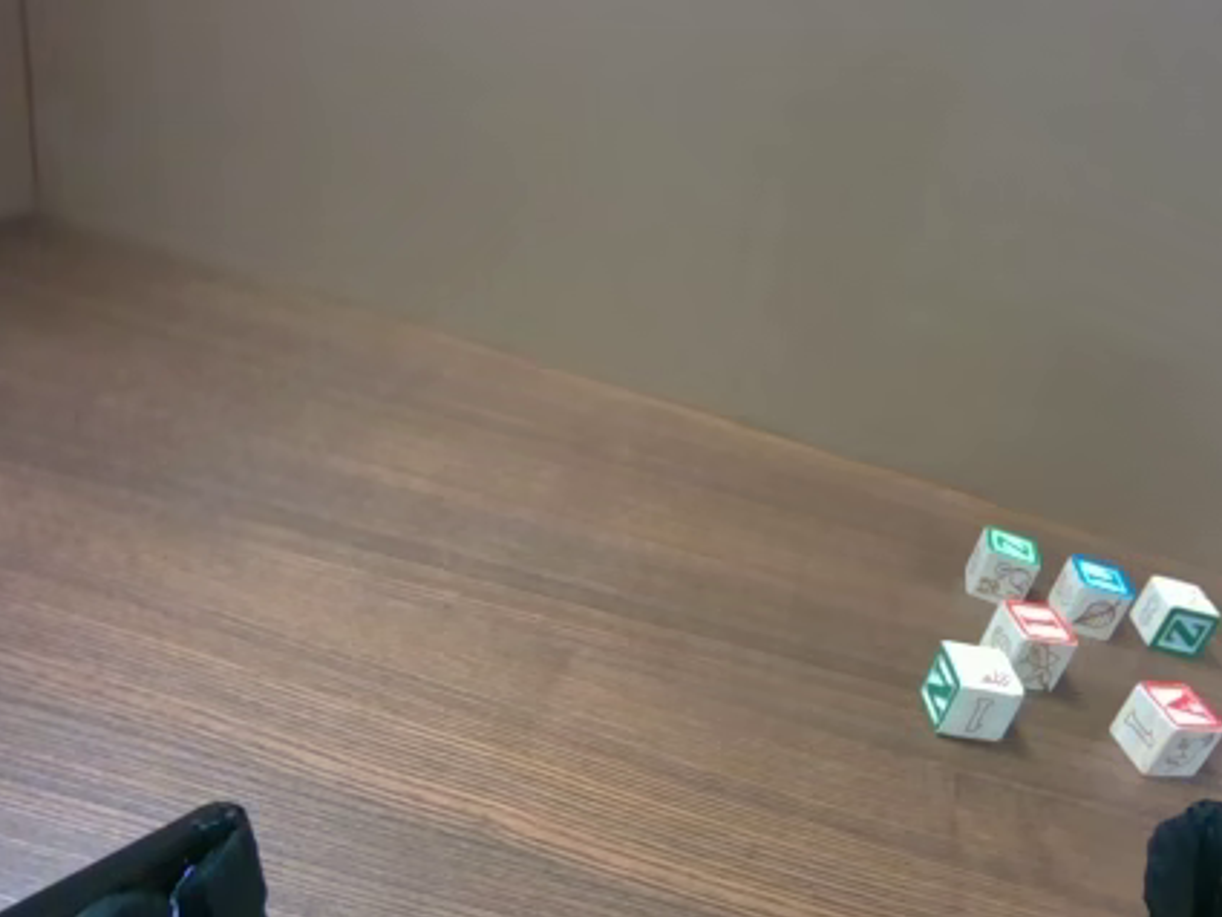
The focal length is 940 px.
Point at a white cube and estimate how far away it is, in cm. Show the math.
Position in the image: (1165, 731)
Edge pixels: (1130, 695), (1201, 766)
Size in the image = sqrt((1201 - 1130)^2 + (766 - 695)^2) = 100 px
Physical size ≈ 4.3 cm
Distance = focal length * physical size / size in the image = 940 * 4.3 / 100 = 40.4 cm
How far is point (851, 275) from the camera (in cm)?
58.2
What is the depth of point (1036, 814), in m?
0.37
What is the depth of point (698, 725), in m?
0.36
